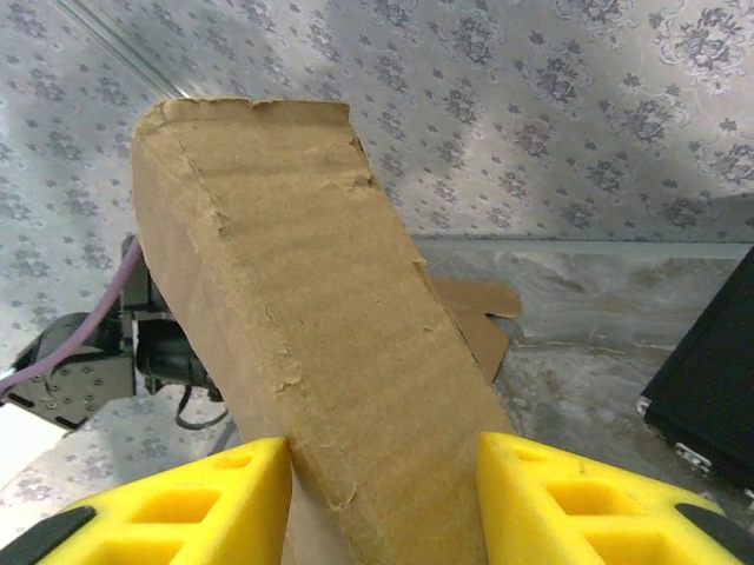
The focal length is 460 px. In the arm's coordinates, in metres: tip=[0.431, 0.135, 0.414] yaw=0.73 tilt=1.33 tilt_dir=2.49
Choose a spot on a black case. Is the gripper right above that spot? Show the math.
Black case: at (698, 400)
Where the gripper would land: (383, 457)
Gap right in the picture ≈ 0.062 m
Gap up in the picture ≈ 0.151 m
Picture right, in the arm's axes = (cos(yaw), sin(yaw)) = (cos(0.73), sin(0.73)) = (0.745, 0.667)
Picture up, in the arm's axes = (-sin(yaw), cos(yaw)) = (-0.667, 0.745)
Move = gap right * picture right + gap up * picture up = 0.062 * (0.745, 0.667) + 0.151 * (-0.667, 0.745) = (-0.055, 0.154) m
New position = tip + move = (0.431, 0.135) + (-0.055, 0.154) = (0.376, 0.289) m
Distance to move = sqrt((-0.055)^2 + 0.154^2) = 0.164 m
Lined up (within 0.02 m)? 0.164 >= 0.02, so no
